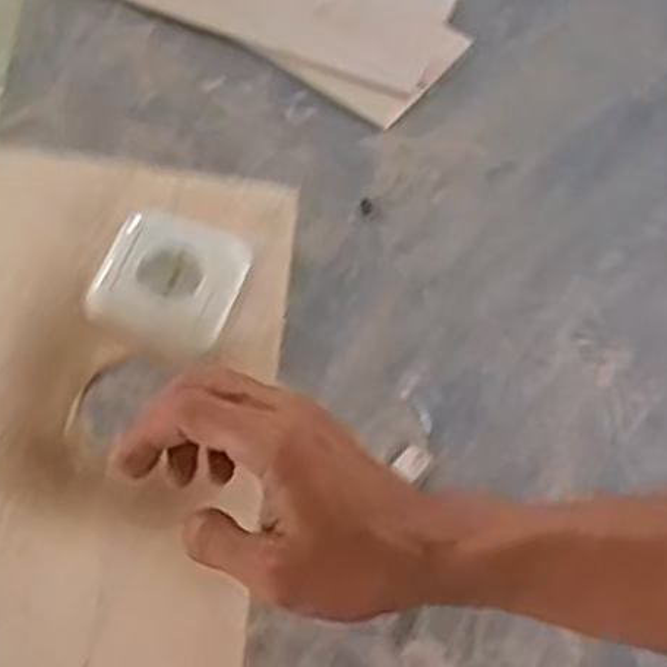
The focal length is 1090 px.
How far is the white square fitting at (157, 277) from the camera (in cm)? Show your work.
Opposite edges: (199, 222), (140, 350)
Physical size ≈ 8.5 cm
Size in pixels = sqrt((199 - 140)^2 + (350 - 222)^2) = 141 px
Depth = focal length * physical size / size in pixels = 1090 * 8.5 / 141 = 65.7 cm
